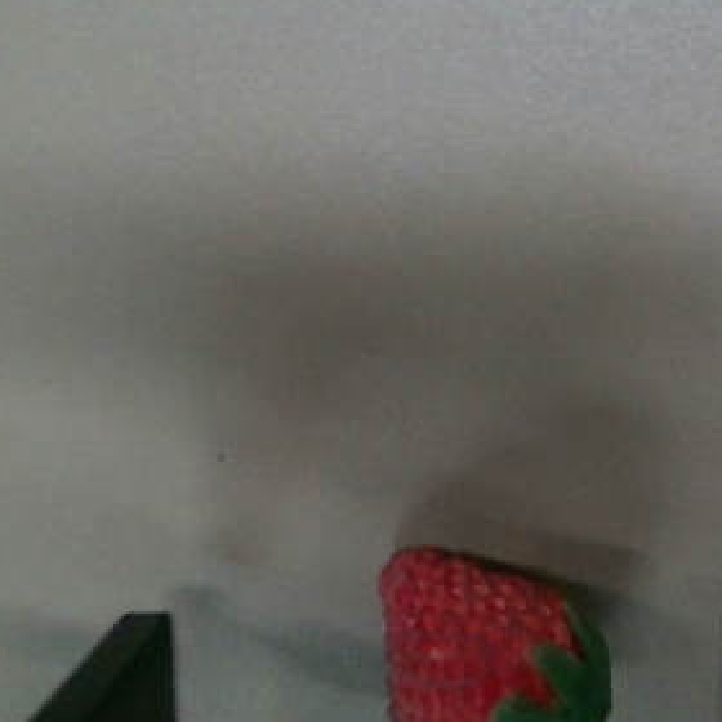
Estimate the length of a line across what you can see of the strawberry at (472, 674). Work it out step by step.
True size ≈ 3.1 cm
Edge pixels: (387, 681), (606, 664)
Size in the image = √((606 − 387)² + (681 − 664)²) = 220 px
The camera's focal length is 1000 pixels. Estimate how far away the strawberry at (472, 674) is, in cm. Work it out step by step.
Distance from the camera = focal length × true size / size in the image = 1000 × 3.1 / 220 = 14.1 cm
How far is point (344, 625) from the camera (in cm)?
15.9
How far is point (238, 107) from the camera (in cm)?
14.3
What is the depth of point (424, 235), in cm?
14.6
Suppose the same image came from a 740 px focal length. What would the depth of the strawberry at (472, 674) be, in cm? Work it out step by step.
Distance from the camera = focal length × true size / size in the image = 740 × 3.1 / 220 = 10.4 cm
